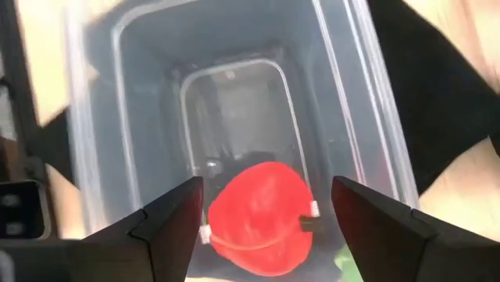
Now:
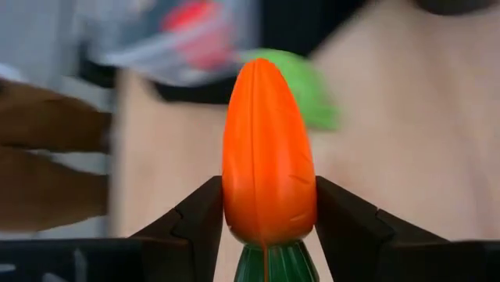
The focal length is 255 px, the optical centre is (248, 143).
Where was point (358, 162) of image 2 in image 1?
out of view
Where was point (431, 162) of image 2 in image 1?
out of view
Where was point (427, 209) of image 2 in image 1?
out of view
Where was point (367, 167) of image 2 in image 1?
out of view
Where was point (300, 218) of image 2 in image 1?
moved
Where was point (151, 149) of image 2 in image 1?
out of view
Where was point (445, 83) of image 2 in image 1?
out of view
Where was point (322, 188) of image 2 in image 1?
on the gripper
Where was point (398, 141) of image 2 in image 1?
out of view
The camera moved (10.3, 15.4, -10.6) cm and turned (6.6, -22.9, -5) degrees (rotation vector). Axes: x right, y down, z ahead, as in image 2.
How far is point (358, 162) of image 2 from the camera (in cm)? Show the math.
In image 1: out of view, so can't triangulate
Estimated depth ≈ 19.1 cm
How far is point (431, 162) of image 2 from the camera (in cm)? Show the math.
In image 1: out of view, so can't triangulate
Estimated depth ≈ 17.1 cm
